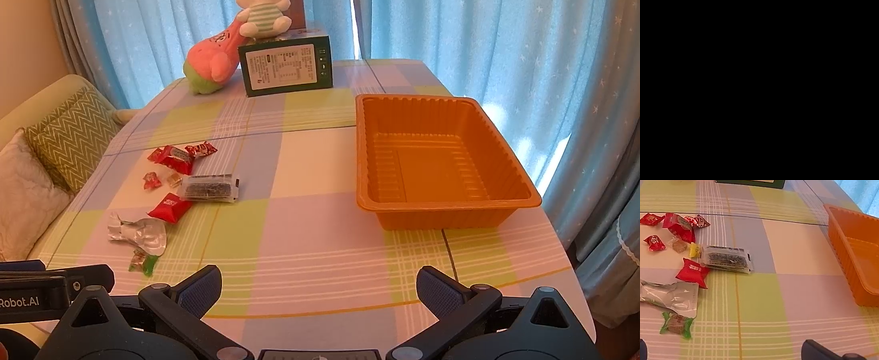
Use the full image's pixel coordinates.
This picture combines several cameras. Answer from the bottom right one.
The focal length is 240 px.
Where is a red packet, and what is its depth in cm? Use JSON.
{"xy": [693, 272], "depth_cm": 35.1}
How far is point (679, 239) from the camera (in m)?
0.43
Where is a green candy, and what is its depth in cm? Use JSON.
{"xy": [676, 325], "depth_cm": 30.1}
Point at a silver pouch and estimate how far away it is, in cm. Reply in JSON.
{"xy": [660, 294], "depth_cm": 32.3}
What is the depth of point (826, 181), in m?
0.80
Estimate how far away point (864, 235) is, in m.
0.52
